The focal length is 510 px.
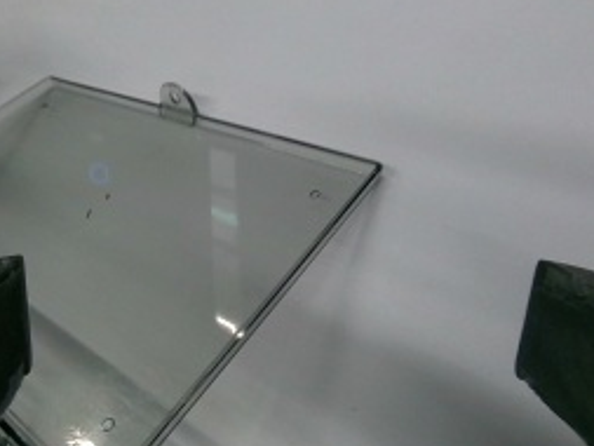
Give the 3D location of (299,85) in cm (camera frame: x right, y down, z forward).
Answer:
(0.0, -5.3, 20.0)

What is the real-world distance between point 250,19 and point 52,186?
115 mm

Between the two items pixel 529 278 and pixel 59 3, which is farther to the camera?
pixel 59 3

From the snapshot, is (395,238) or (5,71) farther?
(5,71)

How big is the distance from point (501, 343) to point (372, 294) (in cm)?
3.4

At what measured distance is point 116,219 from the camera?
191 mm

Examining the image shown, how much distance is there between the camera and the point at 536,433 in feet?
0.403

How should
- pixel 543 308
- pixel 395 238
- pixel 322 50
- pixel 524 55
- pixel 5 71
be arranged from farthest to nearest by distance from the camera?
1. pixel 5 71
2. pixel 322 50
3. pixel 524 55
4. pixel 395 238
5. pixel 543 308

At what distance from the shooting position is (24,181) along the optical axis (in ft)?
0.722

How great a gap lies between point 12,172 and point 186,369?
14.3 centimetres

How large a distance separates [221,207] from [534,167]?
0.097 m

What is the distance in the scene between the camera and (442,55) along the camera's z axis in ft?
0.614

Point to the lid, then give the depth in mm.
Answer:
(111, 247), 185 mm

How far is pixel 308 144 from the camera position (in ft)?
0.600

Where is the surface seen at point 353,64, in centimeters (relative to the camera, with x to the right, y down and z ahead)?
(2.0, -5.9, 19.7)

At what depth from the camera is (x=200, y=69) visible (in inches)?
8.75

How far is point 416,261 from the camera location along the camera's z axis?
151mm

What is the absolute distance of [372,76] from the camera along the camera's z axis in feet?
0.627
